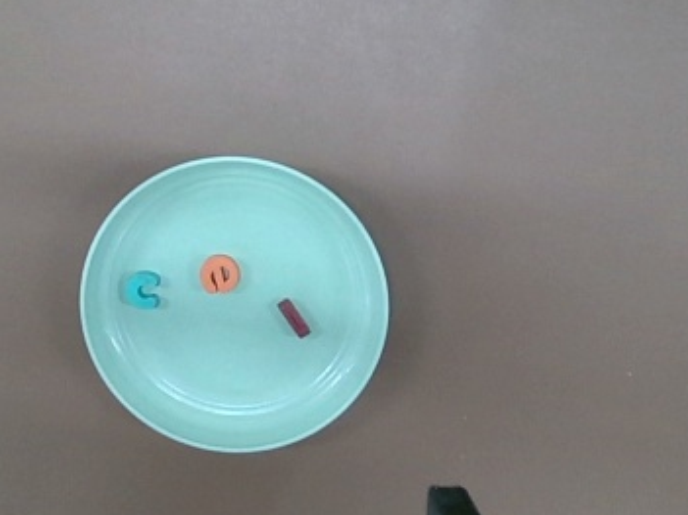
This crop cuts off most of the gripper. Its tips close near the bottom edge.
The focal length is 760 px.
Project the fingertip-to-green plate at (214, 369) vector onto the approach axis: how long is it? I need it in m. Number only.
0.35

